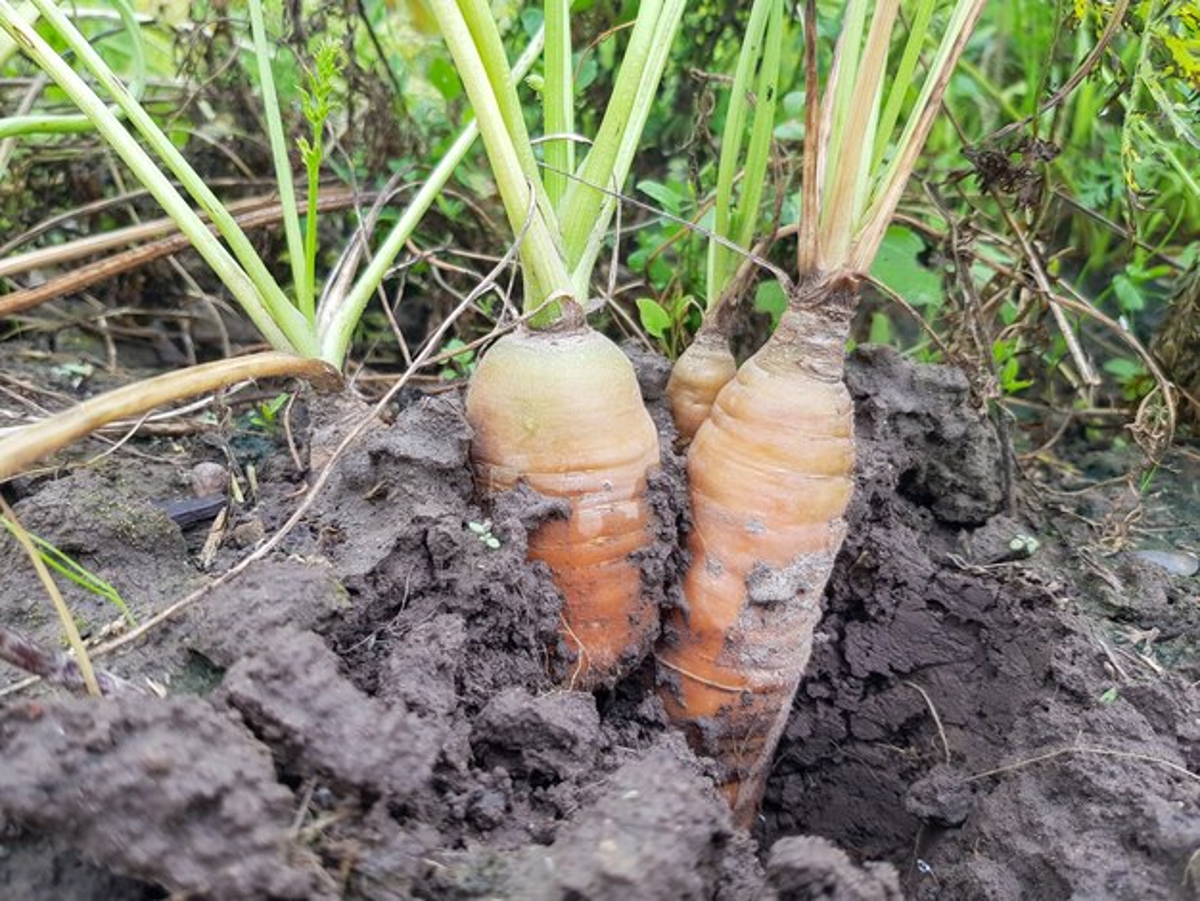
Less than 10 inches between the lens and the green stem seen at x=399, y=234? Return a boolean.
False
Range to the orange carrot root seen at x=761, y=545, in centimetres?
46.9 centimetres.
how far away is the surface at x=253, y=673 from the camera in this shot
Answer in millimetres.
368 millimetres.
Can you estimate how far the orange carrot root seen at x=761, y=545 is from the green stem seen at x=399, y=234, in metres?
0.144 metres.
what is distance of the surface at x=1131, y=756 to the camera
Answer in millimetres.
430 millimetres.
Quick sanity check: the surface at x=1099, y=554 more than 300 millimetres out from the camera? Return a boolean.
True
